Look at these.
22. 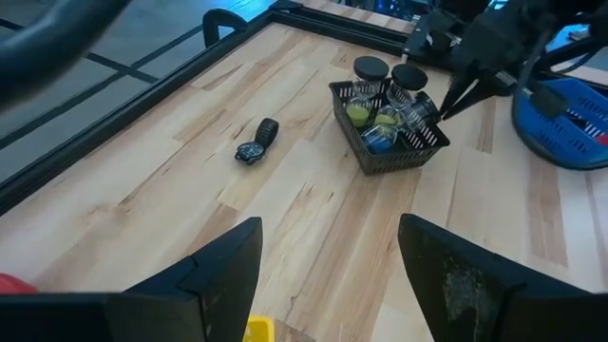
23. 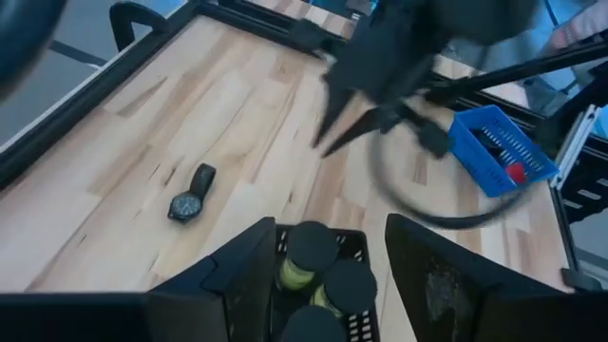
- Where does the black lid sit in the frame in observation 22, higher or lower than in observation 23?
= higher
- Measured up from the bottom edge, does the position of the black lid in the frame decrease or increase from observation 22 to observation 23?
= decrease
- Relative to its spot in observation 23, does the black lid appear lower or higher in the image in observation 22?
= higher
